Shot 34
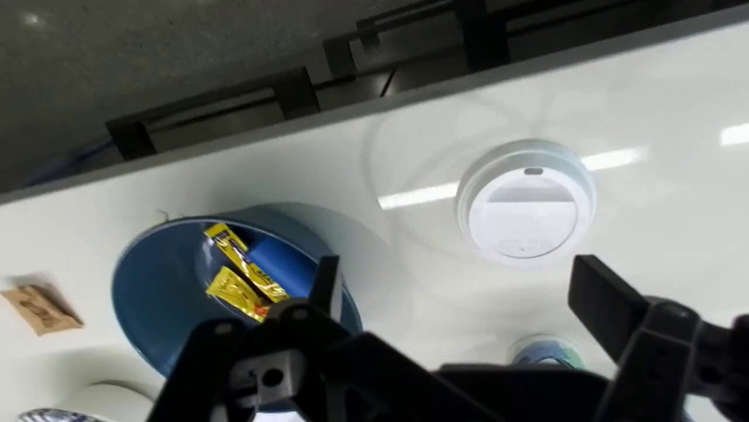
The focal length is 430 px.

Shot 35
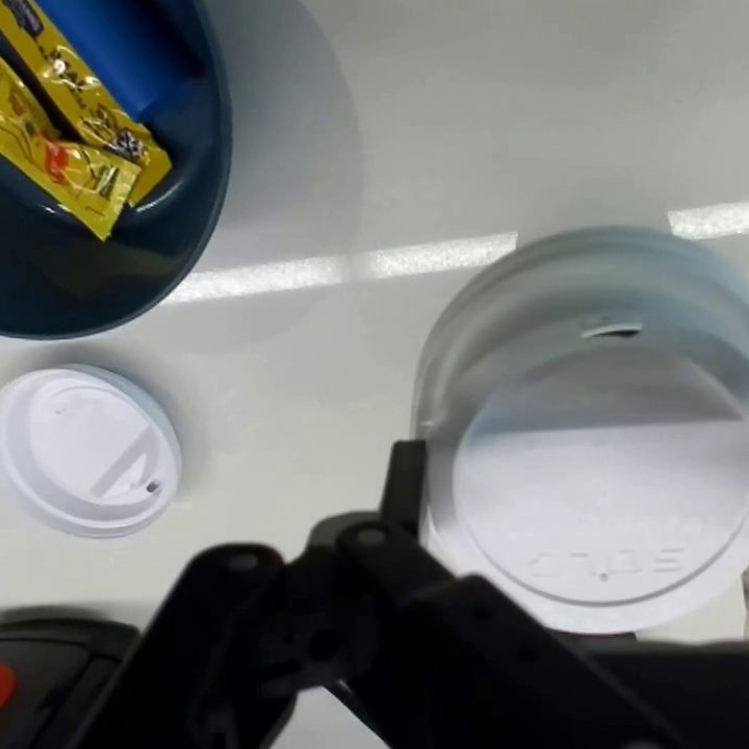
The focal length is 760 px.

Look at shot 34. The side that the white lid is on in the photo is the right.
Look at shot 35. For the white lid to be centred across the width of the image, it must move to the right.
